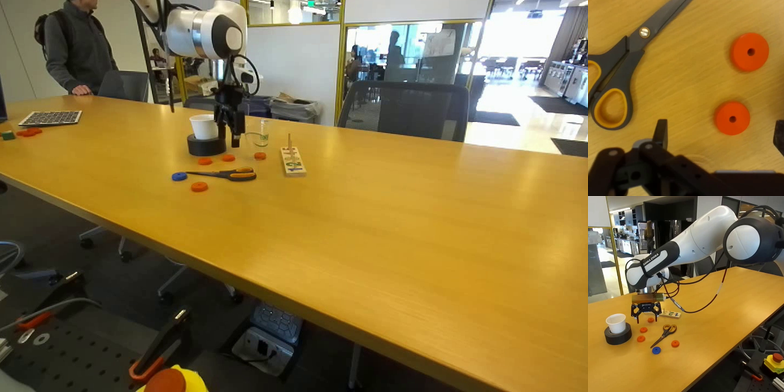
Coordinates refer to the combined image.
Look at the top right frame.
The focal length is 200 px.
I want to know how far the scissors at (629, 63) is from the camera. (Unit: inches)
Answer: 7.6in.
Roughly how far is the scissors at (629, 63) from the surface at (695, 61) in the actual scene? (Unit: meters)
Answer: 0.066m.
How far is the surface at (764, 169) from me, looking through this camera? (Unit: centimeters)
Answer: 23.6cm.
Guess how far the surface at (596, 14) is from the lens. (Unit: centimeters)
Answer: 19.1cm.
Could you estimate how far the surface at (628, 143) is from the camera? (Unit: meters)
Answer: 0.221m.
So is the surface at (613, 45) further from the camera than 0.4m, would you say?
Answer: No.
